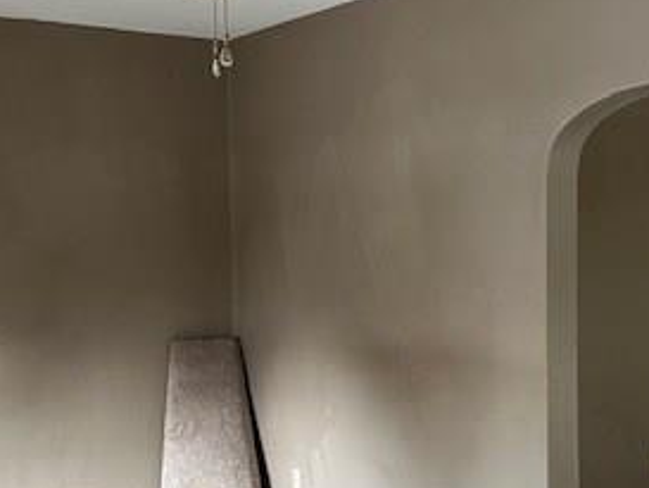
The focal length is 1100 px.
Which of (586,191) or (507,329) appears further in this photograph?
(586,191)

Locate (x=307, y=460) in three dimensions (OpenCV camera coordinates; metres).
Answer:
(-0.07, 0.95, 4.79)

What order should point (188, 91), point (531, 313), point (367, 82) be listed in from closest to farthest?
point (531, 313) < point (367, 82) < point (188, 91)

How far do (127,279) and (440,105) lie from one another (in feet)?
5.90

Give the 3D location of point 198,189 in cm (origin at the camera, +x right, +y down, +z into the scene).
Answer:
(-59, -25, 517)

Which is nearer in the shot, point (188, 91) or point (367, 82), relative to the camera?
point (367, 82)

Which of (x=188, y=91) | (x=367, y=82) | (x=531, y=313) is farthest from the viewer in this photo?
(x=188, y=91)

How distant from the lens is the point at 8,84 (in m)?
4.66

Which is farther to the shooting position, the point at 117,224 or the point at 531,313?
the point at 117,224

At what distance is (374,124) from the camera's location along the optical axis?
4278mm

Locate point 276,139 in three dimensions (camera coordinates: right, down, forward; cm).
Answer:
(-21, -46, 489)

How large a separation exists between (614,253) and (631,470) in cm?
105

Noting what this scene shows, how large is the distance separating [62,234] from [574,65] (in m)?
2.42

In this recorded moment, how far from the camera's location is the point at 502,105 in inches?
144

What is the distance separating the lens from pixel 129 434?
499 centimetres

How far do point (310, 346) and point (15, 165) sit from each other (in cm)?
148

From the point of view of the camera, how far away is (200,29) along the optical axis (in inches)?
196

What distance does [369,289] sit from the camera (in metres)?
4.35

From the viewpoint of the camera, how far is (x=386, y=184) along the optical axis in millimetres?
4227

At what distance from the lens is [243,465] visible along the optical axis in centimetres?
491

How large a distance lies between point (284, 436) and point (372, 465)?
691 millimetres

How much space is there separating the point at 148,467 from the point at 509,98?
2.51m

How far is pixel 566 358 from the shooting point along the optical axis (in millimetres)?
3565
